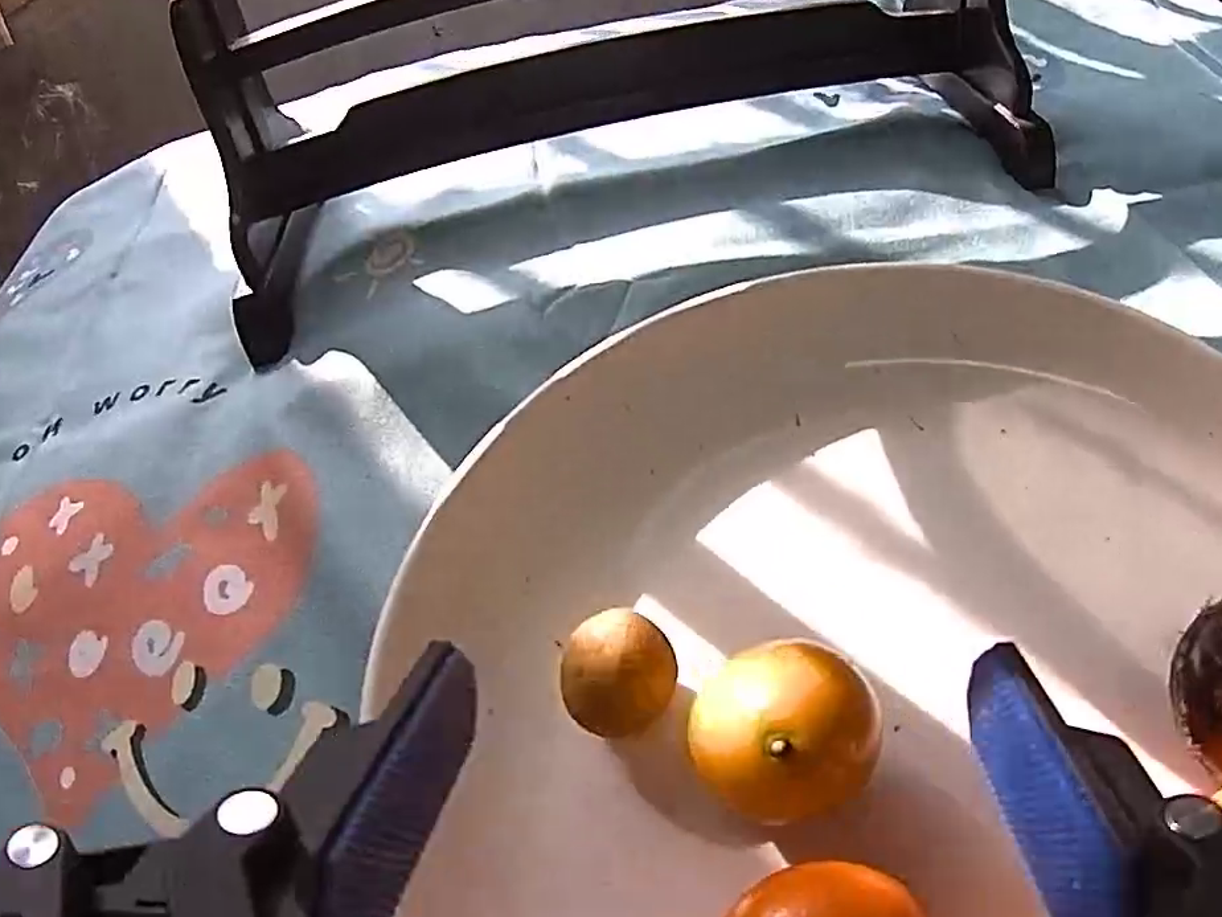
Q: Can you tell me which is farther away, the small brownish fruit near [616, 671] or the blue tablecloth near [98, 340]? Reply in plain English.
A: The blue tablecloth is more distant.
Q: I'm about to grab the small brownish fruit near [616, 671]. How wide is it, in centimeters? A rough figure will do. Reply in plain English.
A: Probably around 3 centimetres.
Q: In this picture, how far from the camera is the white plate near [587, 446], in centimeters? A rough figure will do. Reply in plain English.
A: 22 centimetres or so.
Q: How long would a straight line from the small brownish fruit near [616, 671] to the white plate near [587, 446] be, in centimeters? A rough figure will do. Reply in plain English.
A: Straight line: 7 centimetres.
